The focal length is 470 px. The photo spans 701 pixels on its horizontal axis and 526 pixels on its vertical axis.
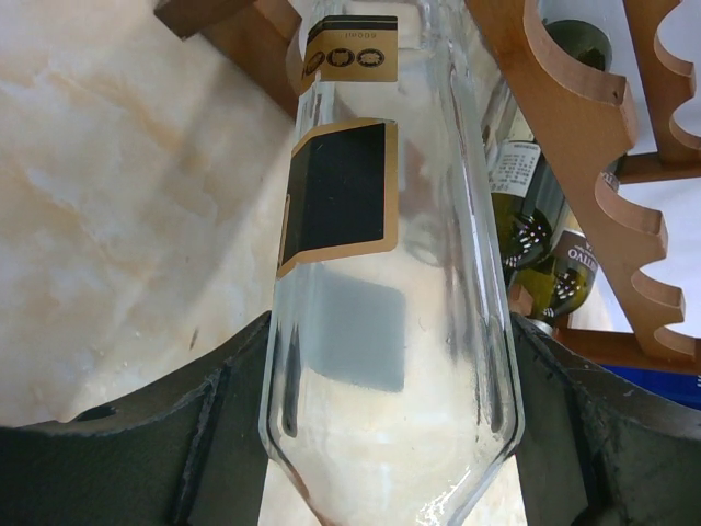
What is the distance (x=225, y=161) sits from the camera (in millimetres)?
220

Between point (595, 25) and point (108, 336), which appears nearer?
point (108, 336)

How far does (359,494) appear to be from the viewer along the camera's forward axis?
0.10 m

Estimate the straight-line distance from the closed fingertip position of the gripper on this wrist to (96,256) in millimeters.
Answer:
113

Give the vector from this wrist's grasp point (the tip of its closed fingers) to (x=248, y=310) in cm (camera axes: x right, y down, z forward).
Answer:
(-6.2, 0.3, 8.0)

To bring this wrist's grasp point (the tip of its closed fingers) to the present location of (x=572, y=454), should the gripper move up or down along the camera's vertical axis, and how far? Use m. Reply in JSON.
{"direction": "down", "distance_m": 0.019}

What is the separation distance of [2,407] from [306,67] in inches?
5.71

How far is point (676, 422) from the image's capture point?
0.06 metres

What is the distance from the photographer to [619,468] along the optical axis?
0.07 m

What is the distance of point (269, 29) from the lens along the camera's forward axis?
0.631ft

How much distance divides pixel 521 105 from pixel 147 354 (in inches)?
7.02

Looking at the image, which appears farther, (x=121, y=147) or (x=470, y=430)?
(x=121, y=147)

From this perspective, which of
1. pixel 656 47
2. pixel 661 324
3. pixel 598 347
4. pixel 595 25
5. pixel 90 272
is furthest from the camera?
pixel 598 347

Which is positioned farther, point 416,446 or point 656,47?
point 656,47

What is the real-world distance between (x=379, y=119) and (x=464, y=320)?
0.06m

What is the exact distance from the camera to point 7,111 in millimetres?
162

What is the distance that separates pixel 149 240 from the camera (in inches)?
7.68

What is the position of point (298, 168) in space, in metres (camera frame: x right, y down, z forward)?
(-0.014, -0.026, 0.131)

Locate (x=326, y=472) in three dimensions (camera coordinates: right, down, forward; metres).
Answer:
(-0.005, 0.044, 0.100)

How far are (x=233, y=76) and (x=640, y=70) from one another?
33.7 cm

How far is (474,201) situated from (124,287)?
0.14m

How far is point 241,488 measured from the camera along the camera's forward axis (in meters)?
0.11

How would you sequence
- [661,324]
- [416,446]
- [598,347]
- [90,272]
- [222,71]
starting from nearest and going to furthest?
[416,446]
[90,272]
[222,71]
[661,324]
[598,347]

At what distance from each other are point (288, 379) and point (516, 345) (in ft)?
0.20

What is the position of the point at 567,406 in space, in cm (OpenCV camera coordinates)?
(4.4, 2.9, 9.2)

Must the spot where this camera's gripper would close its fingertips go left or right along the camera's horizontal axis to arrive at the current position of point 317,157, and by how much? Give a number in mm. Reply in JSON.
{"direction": "left", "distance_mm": 22}

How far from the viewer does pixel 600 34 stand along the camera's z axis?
0.38 meters
